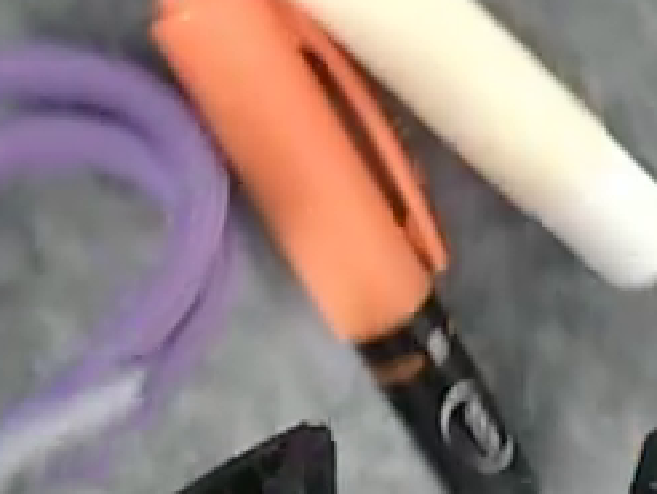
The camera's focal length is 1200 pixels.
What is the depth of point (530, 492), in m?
0.142
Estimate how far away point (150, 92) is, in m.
0.128
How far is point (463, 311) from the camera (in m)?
0.137
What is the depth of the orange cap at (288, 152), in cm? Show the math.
Real size ≈ 1.7 cm
Endpoints: (240, 182), (375, 101)
Size in pixels = √((375 − 240)² + (182 − 101)²) = 157 px
Depth = focal length × real size / size in pixels = 1200 × 1.7 / 157 = 13.0 cm
